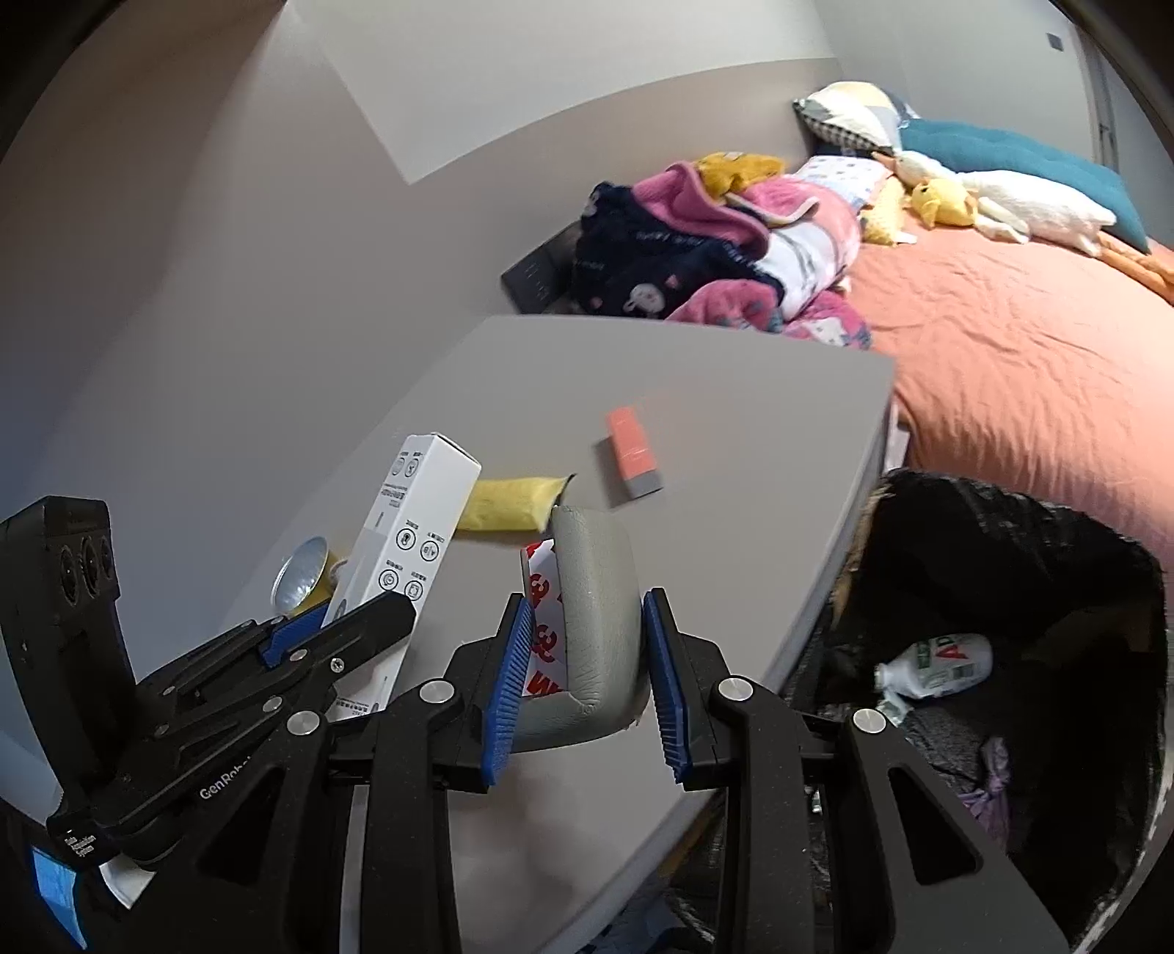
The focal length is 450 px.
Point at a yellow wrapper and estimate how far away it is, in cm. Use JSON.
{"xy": [499, 505], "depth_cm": 29.3}
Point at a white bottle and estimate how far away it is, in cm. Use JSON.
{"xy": [939, 667], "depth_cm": 32.6}
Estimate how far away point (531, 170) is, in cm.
52.0
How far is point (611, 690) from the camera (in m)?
0.10
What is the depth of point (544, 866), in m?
0.16
